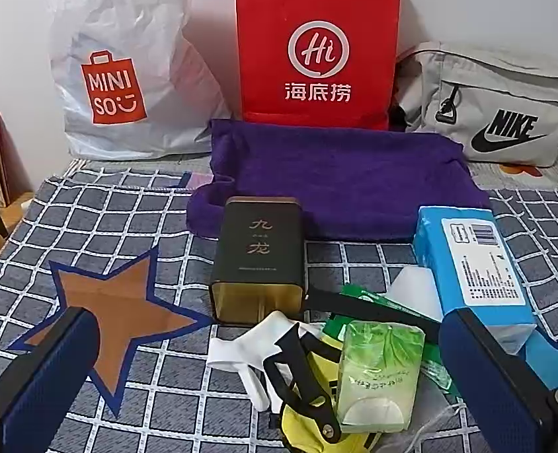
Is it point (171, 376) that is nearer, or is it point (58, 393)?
point (58, 393)

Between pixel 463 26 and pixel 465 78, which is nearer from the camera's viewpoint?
pixel 465 78

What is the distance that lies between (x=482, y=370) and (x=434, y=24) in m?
0.678

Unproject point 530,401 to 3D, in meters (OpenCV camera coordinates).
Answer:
(0.052, 0.038, 0.068)

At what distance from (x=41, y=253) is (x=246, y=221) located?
0.830ft

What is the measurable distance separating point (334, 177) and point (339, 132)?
0.083 metres

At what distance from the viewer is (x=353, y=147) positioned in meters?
0.595

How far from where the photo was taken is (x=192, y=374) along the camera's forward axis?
0.326 m

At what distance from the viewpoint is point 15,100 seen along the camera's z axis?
27.21 inches

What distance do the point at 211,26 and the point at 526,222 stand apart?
57.4 centimetres

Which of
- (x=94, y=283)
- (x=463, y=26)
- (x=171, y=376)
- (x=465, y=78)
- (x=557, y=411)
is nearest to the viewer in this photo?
(x=557, y=411)

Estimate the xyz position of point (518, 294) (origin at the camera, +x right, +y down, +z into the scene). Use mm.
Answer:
(218, 65, 322)

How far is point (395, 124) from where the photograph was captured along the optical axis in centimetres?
64.5

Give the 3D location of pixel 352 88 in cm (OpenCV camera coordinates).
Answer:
(10.7, -19.9, 56.2)

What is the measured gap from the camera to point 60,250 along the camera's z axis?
1.403 ft

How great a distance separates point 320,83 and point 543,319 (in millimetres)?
429

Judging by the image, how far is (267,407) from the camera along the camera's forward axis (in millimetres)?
295

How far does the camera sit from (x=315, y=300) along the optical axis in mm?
314

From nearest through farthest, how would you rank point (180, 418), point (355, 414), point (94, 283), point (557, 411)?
point (557, 411) → point (355, 414) → point (180, 418) → point (94, 283)

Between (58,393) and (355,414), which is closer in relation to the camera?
(58,393)

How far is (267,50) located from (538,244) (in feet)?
1.470

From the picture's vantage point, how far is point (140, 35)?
0.440 meters

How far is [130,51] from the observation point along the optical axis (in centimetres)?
44.6
